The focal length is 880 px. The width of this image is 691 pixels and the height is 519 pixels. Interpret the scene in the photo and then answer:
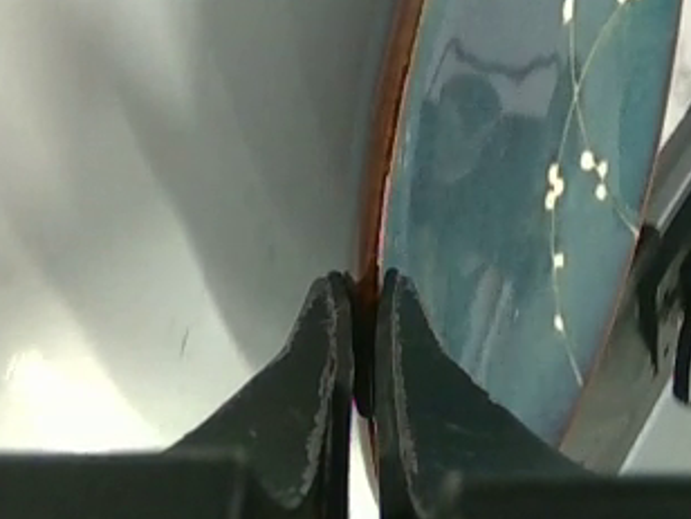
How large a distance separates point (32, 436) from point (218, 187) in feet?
0.185

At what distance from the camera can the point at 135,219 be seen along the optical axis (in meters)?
0.161

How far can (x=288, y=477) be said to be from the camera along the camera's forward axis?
0.231ft

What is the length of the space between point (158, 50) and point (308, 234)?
0.062m

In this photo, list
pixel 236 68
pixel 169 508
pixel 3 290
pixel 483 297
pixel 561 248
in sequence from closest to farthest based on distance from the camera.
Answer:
1. pixel 169 508
2. pixel 3 290
3. pixel 236 68
4. pixel 483 297
5. pixel 561 248

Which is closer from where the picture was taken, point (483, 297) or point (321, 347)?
point (321, 347)

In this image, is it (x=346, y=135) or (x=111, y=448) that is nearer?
(x=111, y=448)

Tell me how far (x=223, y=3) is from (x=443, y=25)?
46 millimetres

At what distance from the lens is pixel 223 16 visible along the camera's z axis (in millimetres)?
163

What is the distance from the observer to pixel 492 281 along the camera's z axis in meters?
0.238

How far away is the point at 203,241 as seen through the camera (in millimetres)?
176

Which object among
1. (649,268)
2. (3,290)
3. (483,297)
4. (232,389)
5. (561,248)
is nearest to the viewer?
(3,290)

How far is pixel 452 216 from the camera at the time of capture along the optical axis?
20.6cm

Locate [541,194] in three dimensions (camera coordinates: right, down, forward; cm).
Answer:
(5.8, -1.9, 25.6)

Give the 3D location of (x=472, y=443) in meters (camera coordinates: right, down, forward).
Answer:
(0.012, 0.017, 0.081)

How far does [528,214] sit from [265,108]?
0.101 meters

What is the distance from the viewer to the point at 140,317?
16.9 cm

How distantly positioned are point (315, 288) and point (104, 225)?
0.143 feet

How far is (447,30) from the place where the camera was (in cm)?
18.1

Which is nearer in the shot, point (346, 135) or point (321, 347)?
point (321, 347)

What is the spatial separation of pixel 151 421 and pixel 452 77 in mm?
95

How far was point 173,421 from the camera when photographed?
18.5 cm

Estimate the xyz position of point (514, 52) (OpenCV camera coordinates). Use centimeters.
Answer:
(4.3, -5.2, 21.8)
